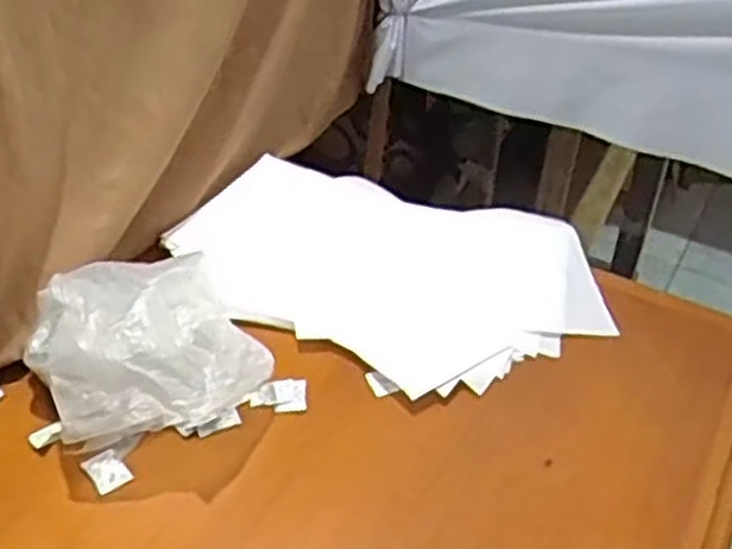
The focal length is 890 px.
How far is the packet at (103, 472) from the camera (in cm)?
75.3
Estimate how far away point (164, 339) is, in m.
0.726
